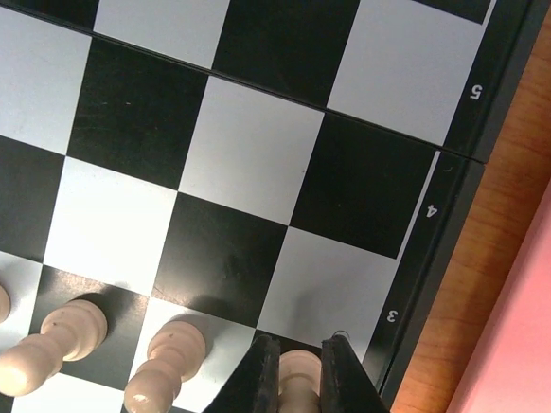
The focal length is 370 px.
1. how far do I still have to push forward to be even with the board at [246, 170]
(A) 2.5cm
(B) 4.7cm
(A) 2.5cm
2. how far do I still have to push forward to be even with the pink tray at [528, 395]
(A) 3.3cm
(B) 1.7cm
(B) 1.7cm
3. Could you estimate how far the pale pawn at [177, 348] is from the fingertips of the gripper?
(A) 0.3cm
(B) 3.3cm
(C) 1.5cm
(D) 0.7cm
(B) 3.3cm
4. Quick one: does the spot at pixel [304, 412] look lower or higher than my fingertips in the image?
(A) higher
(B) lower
(B) lower
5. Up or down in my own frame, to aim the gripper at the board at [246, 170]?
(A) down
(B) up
(B) up
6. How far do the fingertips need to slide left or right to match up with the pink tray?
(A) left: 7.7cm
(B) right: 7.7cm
(B) right: 7.7cm
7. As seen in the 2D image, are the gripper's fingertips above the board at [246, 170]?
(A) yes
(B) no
(B) no
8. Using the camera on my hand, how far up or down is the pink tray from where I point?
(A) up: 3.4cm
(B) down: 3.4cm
(B) down: 3.4cm
